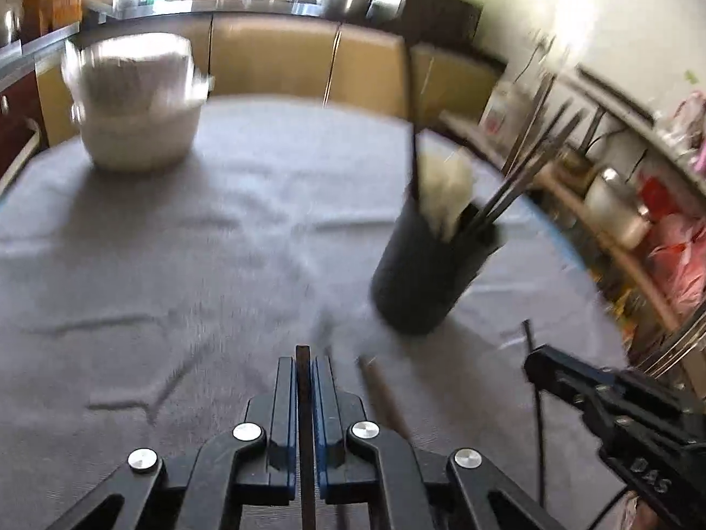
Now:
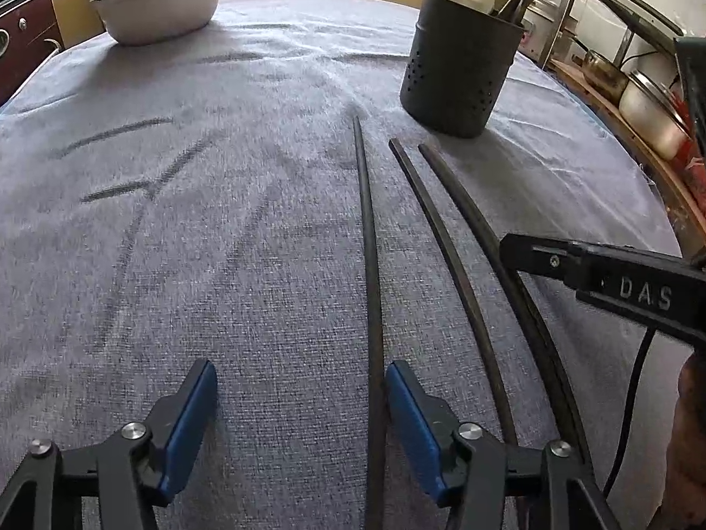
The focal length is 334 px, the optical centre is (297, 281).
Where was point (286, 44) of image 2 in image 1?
[264, 204]
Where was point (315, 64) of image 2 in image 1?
[291, 242]
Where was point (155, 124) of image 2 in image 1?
[142, 323]
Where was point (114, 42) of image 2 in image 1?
[93, 164]
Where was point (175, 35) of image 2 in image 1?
[154, 170]
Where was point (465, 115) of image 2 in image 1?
[428, 322]
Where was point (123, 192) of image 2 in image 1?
[124, 409]
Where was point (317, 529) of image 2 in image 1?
out of view
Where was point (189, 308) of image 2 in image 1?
hidden
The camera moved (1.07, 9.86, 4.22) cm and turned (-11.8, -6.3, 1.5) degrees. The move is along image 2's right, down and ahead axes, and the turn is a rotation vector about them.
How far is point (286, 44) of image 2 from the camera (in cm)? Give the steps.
In image 1: (264, 204)
Lens distortion: too large to triangulate
Estimated depth ≈ 29.1 cm
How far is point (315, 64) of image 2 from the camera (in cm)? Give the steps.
In image 1: (291, 242)
Lens distortion: too large to triangulate
Estimated depth ≈ 26.3 cm
